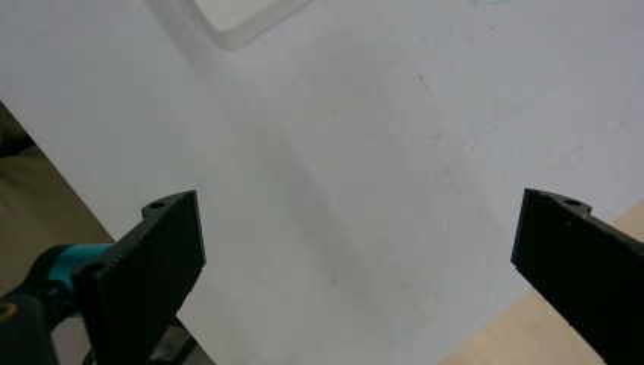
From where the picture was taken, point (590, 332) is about 7.2 cm away.
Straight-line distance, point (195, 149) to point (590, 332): 21.5 cm.
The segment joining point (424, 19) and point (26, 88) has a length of 26.9 cm.
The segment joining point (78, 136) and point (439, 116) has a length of 24.7 cm.
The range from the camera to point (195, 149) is 22.2 cm.
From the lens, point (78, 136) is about 21.2 cm away.
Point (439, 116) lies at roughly 24.3 cm from the camera.
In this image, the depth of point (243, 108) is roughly 22.5 cm.
